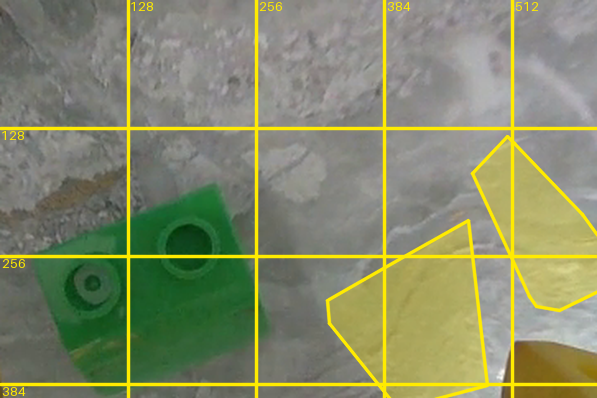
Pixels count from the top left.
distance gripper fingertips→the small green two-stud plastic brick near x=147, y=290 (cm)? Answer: 2
